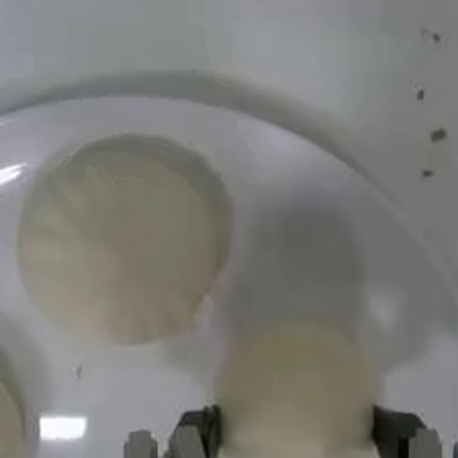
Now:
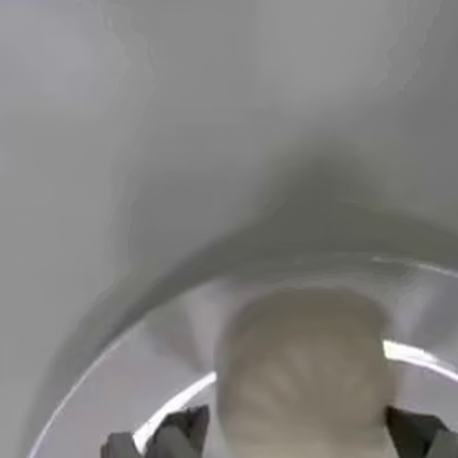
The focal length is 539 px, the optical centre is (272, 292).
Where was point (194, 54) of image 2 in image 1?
out of view
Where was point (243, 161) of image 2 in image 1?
[80, 20]
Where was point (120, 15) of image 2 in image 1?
out of view
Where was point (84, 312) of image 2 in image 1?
out of view
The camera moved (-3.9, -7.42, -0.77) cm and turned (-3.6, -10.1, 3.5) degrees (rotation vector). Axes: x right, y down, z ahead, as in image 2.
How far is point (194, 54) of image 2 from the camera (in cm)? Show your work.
Same point in image 1: out of view, so can't triangulate
Depth ≈ 25.8 cm
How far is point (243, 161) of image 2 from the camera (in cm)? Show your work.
Same point in image 1: (80, 20)
Lens distortion: small
With the camera's turn undone = (80, 20) rotated by (3.6, 10.1, -3.5) degrees = (161, 0)
Shift in y = 0 - 161 = -161 px
Pixels from centre = 0 - 292 = -292 px
Depth = (focal length * move down - pixels from centre * move ahead) / shift = (539 * (-7.42) - (-292) * (-0.77)) / (-161) = (-3999.38 - 224.84) / (-161) = -4224.22 / (-161) = 26.2 cm
